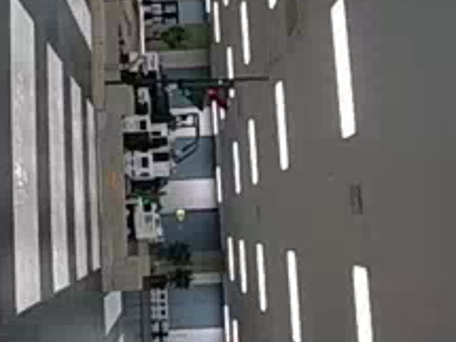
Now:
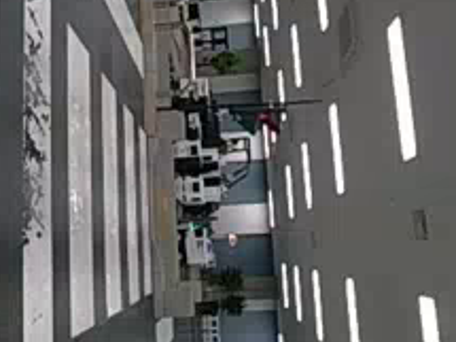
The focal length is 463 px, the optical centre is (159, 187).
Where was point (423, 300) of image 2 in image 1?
[356, 270]
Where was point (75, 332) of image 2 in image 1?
[20, 307]
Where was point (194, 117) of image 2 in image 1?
[143, 92]
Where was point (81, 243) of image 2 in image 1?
[26, 218]
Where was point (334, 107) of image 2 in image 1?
[280, 84]
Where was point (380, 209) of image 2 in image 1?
[321, 184]
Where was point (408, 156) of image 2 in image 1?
[347, 133]
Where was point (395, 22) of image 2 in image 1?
[338, 2]
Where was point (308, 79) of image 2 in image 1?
[256, 56]
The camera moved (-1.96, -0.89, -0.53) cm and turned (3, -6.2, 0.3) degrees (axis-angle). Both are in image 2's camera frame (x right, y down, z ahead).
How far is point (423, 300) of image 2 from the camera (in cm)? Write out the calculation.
In image 1: (356, 270)
Lens distortion: small
With the camera's turn undone = (356, 270) rotated by (-3, 6.2, -0.3) degrees = (421, 299)
Disparity in x = 421 - 423 = -2 px, too small to triangulate
Depth ≈ 381.3 cm
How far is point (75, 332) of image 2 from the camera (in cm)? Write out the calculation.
In image 1: (20, 307)
Lens distortion: small
With the camera's turn undone = (20, 307) rotated by (-3, 6.2, -0.3) degrees = (72, 330)
Disparity in x = 72 - 75 = -3 px, too small to triangulate
Depth ≈ 315.3 cm
